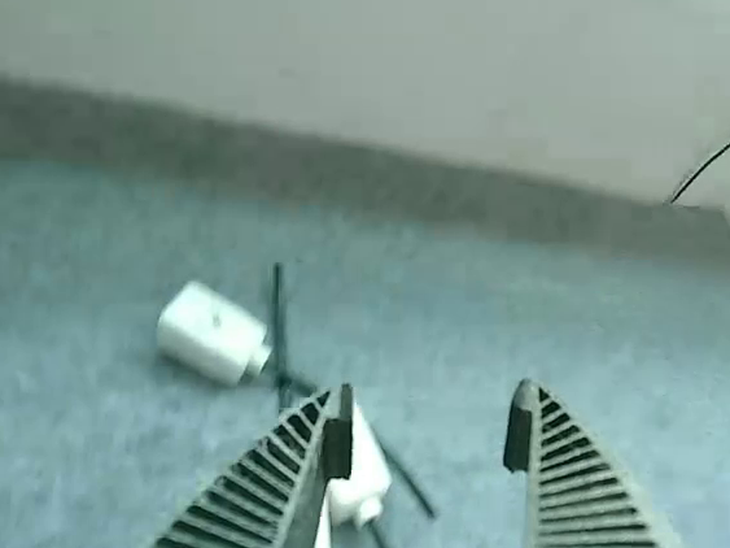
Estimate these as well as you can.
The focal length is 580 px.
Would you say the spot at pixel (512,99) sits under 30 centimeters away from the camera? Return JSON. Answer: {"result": false}
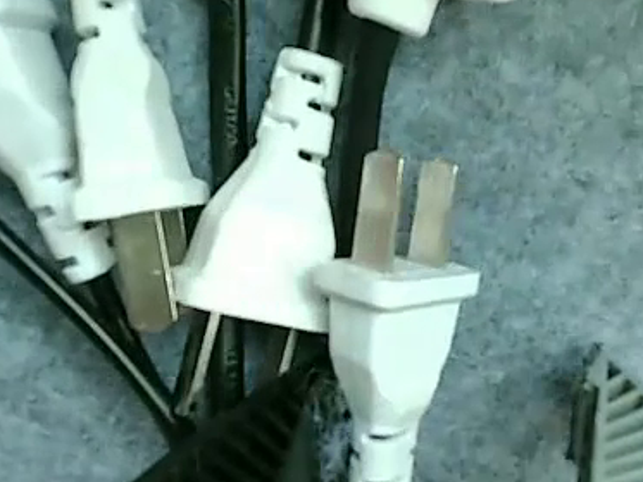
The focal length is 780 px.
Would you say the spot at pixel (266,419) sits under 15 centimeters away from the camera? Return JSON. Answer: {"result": true}
